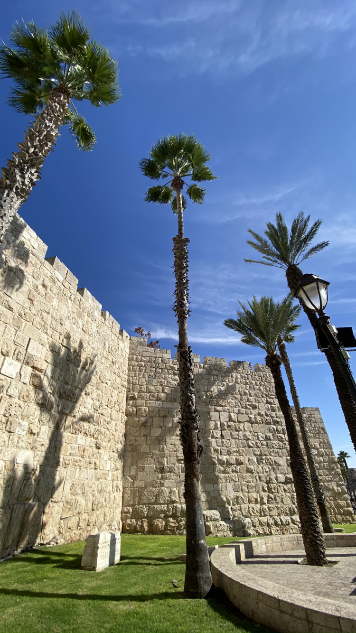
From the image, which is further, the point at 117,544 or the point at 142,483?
the point at 142,483

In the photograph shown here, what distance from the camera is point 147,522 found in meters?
10.3

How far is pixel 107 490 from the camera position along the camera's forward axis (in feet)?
31.1

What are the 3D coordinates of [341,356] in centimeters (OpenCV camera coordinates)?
(200, 48, 374)

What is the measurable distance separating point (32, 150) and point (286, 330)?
13508mm

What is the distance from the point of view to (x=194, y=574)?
4.63 m

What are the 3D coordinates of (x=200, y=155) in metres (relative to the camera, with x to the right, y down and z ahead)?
(0.75, -5.33, 10.12)

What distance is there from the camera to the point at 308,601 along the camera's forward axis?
3055 mm

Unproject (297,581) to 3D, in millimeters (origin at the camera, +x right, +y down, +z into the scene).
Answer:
(2113, 4700, 5414)

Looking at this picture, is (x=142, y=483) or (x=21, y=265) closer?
(x=21, y=265)

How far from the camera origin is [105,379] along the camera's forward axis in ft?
34.3

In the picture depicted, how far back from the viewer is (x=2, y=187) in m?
5.56

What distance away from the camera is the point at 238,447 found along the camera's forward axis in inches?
503

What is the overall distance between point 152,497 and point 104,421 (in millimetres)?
3338

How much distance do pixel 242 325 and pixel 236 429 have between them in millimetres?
4499

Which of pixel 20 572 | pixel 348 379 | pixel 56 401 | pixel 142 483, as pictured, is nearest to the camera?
pixel 348 379

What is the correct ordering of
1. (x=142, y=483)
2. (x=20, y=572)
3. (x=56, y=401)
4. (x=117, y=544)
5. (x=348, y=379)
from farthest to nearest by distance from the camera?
(x=142, y=483), (x=56, y=401), (x=117, y=544), (x=20, y=572), (x=348, y=379)

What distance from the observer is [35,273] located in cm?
753

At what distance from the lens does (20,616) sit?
142 inches

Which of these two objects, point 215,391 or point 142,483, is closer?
point 142,483

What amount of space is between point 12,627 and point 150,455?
26.6 feet

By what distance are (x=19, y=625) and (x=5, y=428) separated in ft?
10.9

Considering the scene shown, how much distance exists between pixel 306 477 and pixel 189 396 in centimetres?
464
